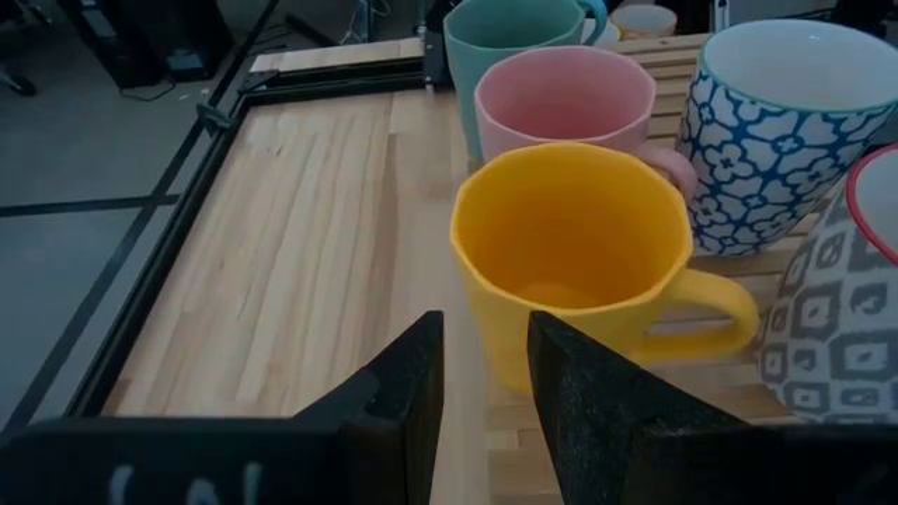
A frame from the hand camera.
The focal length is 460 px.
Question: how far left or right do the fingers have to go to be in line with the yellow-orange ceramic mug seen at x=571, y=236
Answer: From here, 4.8 cm to the right.

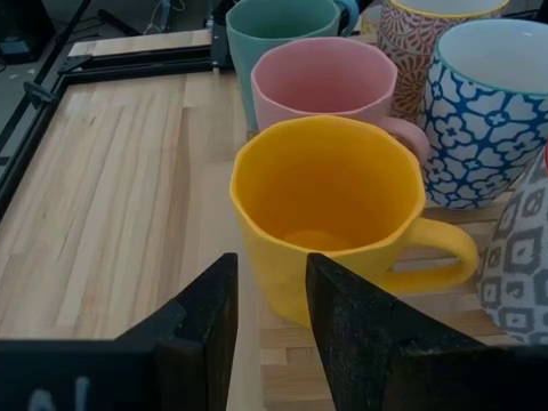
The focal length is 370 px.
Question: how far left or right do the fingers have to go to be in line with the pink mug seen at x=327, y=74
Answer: From here, 4.7 cm to the right.

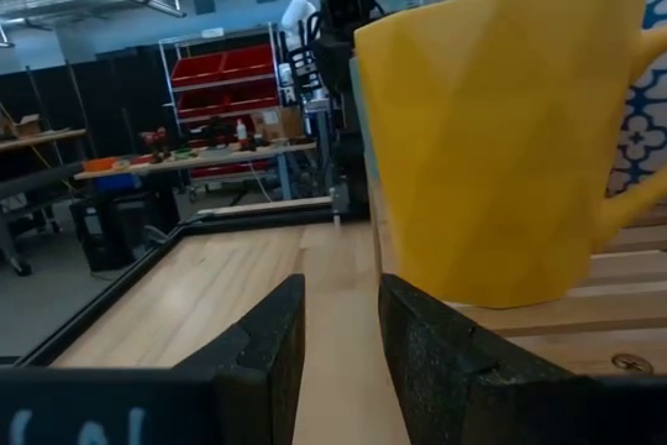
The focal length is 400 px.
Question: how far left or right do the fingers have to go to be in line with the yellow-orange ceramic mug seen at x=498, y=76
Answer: From here, 4.1 cm to the right.

